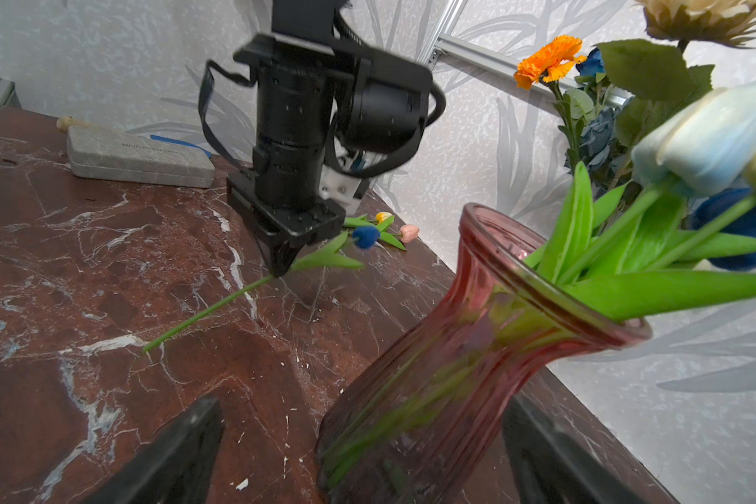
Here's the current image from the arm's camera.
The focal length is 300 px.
Input: Is the gripper more to the left than the grey case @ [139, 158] is?
A) No
B) Yes
Output: A)
Input: After a 20 cm push forward along its pointing axis, is the end effector still shy of the grey case?
A) Yes
B) No
Output: A)
